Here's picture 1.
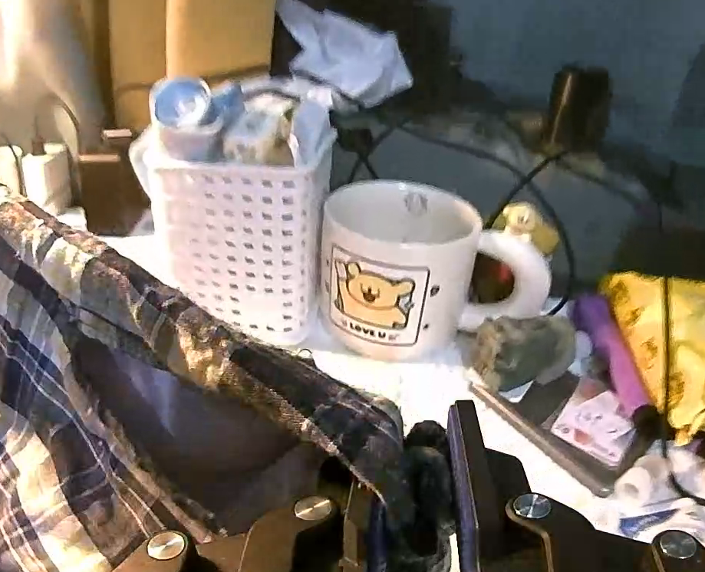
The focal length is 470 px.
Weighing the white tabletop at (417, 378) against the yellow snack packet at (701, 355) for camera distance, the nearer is the yellow snack packet.
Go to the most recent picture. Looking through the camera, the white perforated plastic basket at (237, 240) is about 25.1 centimetres away.
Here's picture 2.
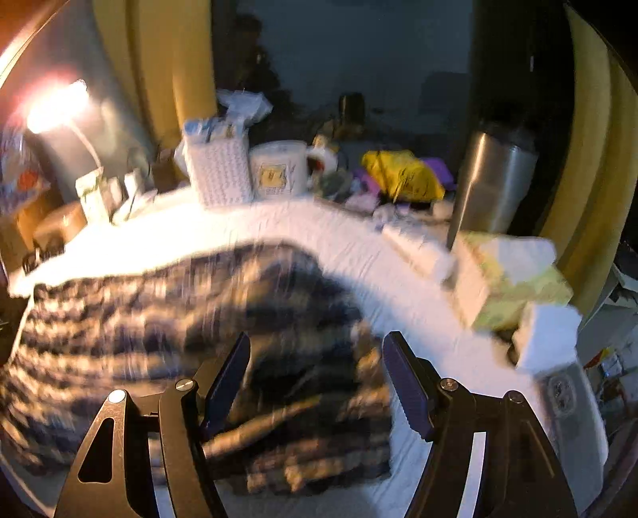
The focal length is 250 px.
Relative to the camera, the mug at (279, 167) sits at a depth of 34.7 centimetres.
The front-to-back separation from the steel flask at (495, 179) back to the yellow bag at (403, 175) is 12.6 centimetres.
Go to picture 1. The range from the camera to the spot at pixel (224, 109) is 22.5 centimetres.
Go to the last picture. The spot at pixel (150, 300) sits 17.7 centimetres from the camera.
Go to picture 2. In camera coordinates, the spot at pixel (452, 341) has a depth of 18.2 centimetres.
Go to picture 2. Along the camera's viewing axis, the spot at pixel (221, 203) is 36.7 centimetres out.
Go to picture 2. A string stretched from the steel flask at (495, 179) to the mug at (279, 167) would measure 29.2 centimetres.
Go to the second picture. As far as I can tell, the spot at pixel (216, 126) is 30.3 centimetres from the camera.
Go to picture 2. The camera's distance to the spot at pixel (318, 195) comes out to 36.7 centimetres.
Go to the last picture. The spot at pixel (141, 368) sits 13.2 centimetres from the camera.
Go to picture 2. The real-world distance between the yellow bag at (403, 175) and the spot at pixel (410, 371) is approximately 30.1 centimetres.
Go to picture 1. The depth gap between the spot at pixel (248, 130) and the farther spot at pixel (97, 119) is 8.3 centimetres.
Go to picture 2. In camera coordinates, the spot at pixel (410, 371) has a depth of 8.2 centimetres.
